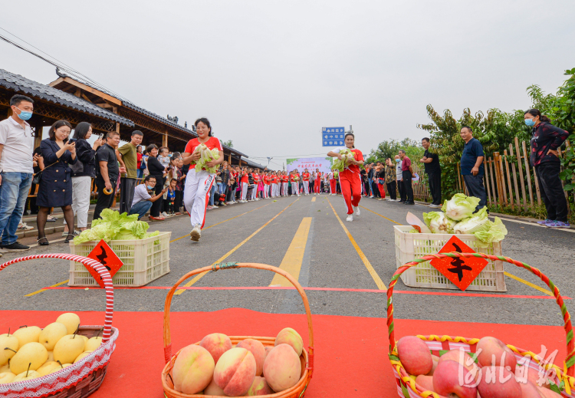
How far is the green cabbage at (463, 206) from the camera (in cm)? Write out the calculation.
Edges: (445, 200), (472, 213)
Actual size ≈ 31.0 cm
Apparent size = √((472 − 445)² + (213 − 200)²) = 30 px
Focal length ≈ 280 px
Depth = focal length × actual size / apparent size = 280 × 31.0 / 30 = 289.3 cm
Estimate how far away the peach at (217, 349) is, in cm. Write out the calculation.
Edges: (205, 336), (221, 355)
Actual size ≈ 11.6 cm
Apparent size = √((221 − 205)² + (355 − 336)²) = 25 px
Depth = focal length × actual size / apparent size = 280 × 11.6 / 25 = 129.9 cm
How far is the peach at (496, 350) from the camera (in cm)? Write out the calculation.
Edges: (476, 349), (515, 357)
Actual size ≈ 16.8 cm
Apparent size = √((515 − 476)² + (357 − 349)²) = 40 px
Depth = focal length × actual size / apparent size = 280 × 16.8 / 40 = 117.6 cm
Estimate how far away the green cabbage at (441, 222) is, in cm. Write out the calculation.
Edges: (424, 221), (456, 222)
Actual size ≈ 33.4 cm
Apparent size = √((456 − 424)² + (222 − 221)²) = 32 px
Depth = focal length × actual size / apparent size = 280 × 33.4 / 32 = 292.2 cm
